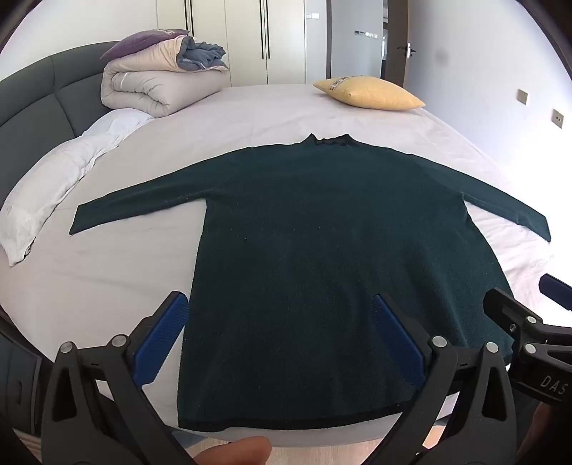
Of the two, the spot at <223, 92> and the spot at <313, 116>, the one nearest the camera is the spot at <313, 116>.
From the viewpoint of this photo, the spot at <458, 313> is 8.1 inches away.
Of the spot at <168, 201> and the spot at <193, 314>, the lower depth value goes to the spot at <193, 314>.
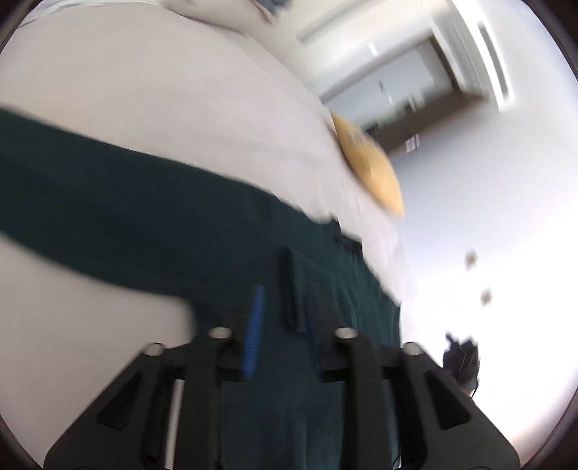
Of the two, the spot at <366, 367> and the spot at <462, 178>, the one nearest the camera is the spot at <366, 367>.
From the viewpoint of this photo, the spot at <211, 212> is 7.5 inches away.
Of the spot at <235, 223> and the spot at <322, 213>, the lower depth value goes to the spot at <235, 223>.
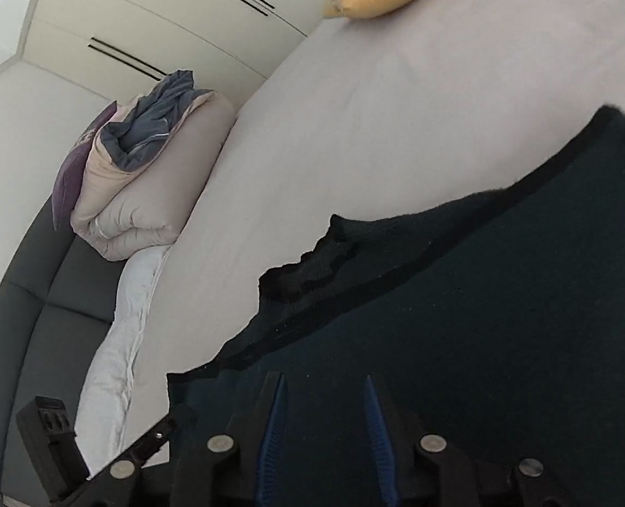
Of the two, the spot at <524, 405> and the spot at <100, 76>, the one nearest the camera is the spot at <524, 405>.
From the viewpoint of this photo, the spot at <236, 85> is 82.4 inches away.
Of the spot at <464, 169> and the spot at <430, 453>, the lower depth value goes to the spot at <430, 453>.
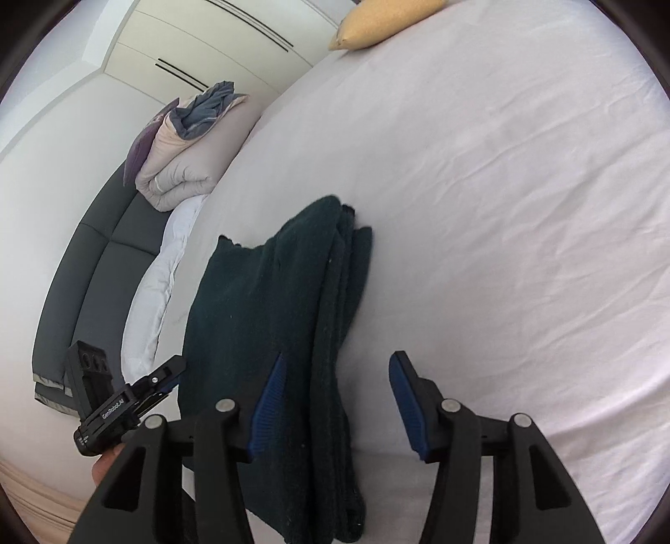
Of the two, the spot at <292, 81> and the spot at <532, 260>, the one nearest the camera is the spot at <532, 260>.
From the viewpoint of this photo, the spot at <544, 301> is 3.6 inches away.
Of the spot at <539, 345> and the spot at <245, 75>, the lower depth value goes to the spot at <539, 345>.
